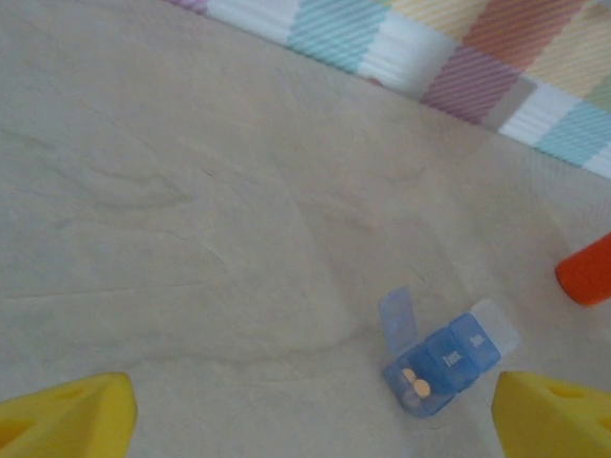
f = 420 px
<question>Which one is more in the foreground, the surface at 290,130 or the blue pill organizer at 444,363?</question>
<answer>the blue pill organizer at 444,363</answer>
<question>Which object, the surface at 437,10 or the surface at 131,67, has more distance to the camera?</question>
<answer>the surface at 437,10</answer>
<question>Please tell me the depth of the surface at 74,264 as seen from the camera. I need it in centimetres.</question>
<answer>24.1 centimetres</answer>
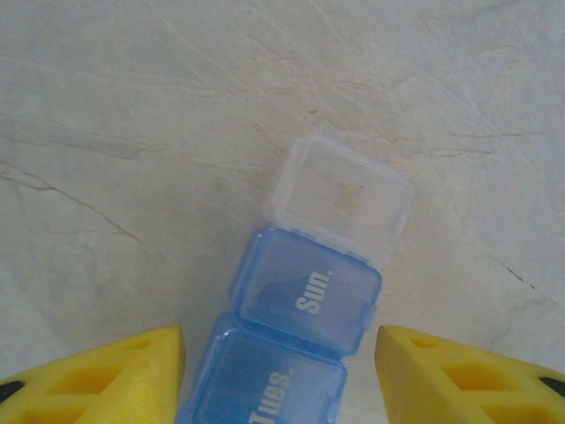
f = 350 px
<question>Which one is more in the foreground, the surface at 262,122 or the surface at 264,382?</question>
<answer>the surface at 264,382</answer>
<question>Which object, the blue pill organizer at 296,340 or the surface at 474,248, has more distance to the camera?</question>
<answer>the surface at 474,248</answer>
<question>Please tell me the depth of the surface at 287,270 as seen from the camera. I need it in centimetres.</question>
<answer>9.5 centimetres</answer>
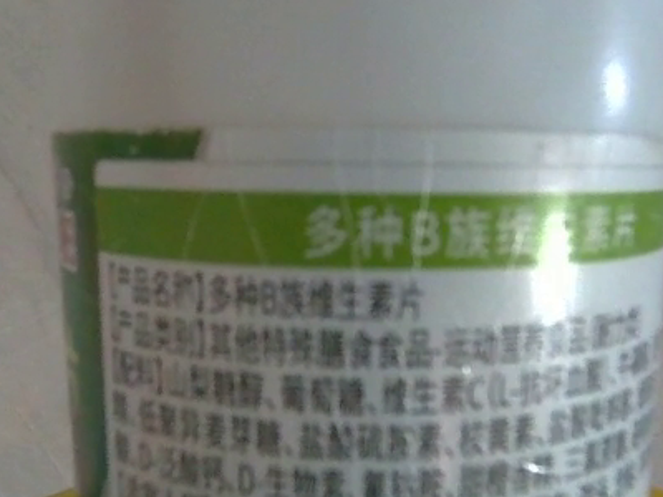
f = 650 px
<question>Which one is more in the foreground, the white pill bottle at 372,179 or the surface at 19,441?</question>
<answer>the white pill bottle at 372,179</answer>
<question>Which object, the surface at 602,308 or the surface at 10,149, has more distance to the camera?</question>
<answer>the surface at 10,149</answer>
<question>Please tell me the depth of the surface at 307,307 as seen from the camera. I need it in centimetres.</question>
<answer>4.6 centimetres</answer>
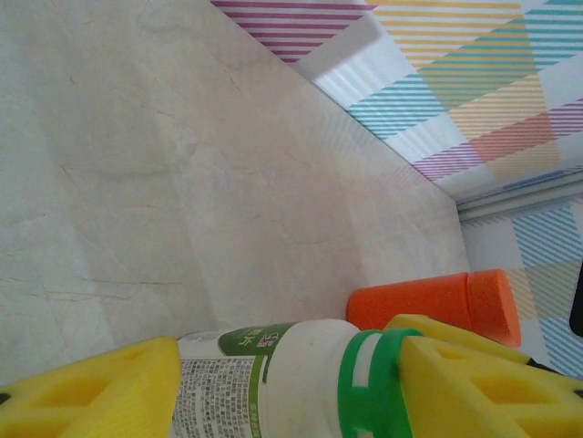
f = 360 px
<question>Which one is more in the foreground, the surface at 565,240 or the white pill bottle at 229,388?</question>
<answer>the white pill bottle at 229,388</answer>
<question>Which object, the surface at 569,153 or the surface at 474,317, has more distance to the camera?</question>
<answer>the surface at 569,153</answer>
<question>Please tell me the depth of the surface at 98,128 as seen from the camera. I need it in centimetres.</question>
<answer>16.1 centimetres</answer>
